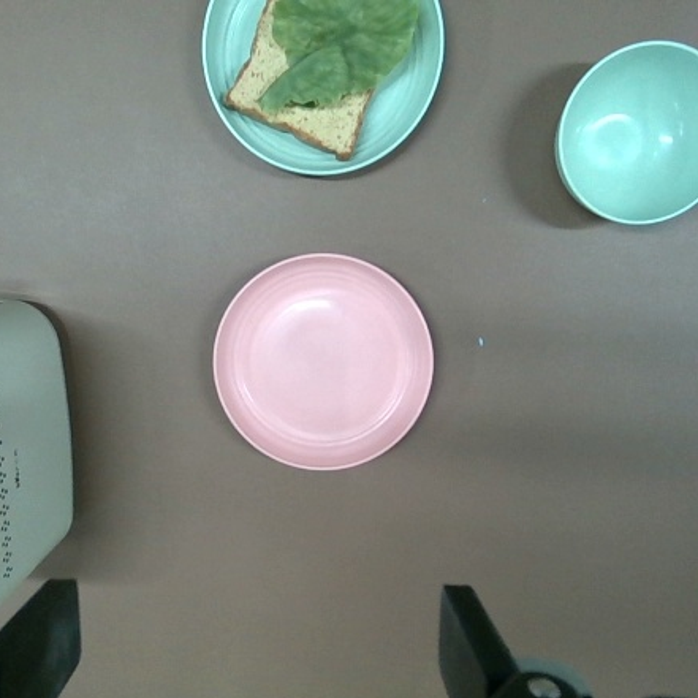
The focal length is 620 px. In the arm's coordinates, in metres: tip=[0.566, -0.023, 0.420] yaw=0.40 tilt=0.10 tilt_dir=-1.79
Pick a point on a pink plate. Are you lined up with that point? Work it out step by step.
Pink plate: at (323, 363)
Going straight down, the gripper lands at: (314, 377)
Error right in the image ≈ 0.010 m
Error up in the image ≈ 0.013 m
Image right, in the arm's axes = (cos(yaw), sin(yaw)) = (cos(0.40), sin(0.40)) = (0.921, 0.389)
Image up, in the arm's axes = (-sin(yaw), cos(yaw)) = (-0.389, 0.921)
Move = error right × image right + error up × image up = 0.010 × (0.921, 0.389) + 0.013 × (-0.389, 0.921) = (0.004, 0.016) m
Target = tip + move = (0.566, -0.023) + (0.004, 0.016) = (0.570, -0.007) m
Distance to move = √(0.004² + 0.016²) = 0.016 m
Lined up (within 0.02 m)? 0.016 < 0.02, so yes
